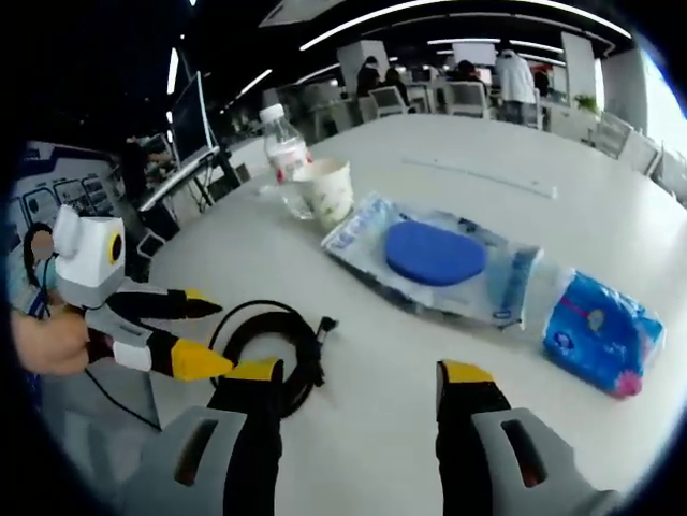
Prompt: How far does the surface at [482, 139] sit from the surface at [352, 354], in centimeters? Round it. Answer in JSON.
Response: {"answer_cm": 60}

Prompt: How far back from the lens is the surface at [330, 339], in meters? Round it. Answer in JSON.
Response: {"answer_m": 0.18}

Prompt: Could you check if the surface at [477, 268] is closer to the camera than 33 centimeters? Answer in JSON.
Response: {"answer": true}

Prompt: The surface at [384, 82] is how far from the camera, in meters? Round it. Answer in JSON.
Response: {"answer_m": 2.32}

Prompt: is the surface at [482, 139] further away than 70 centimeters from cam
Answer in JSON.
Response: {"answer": false}

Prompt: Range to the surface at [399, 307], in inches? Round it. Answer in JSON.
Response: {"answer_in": 7}

